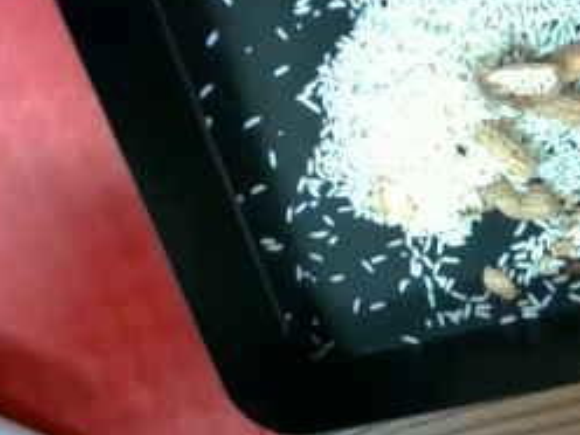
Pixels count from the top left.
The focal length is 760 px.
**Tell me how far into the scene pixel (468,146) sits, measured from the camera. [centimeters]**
25.1 cm

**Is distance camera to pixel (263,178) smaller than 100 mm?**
no

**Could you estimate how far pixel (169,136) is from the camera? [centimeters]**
27.5 cm

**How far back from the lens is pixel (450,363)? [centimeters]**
26.9 cm

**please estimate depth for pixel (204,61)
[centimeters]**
28.2 cm

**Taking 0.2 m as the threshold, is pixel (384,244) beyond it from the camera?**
yes

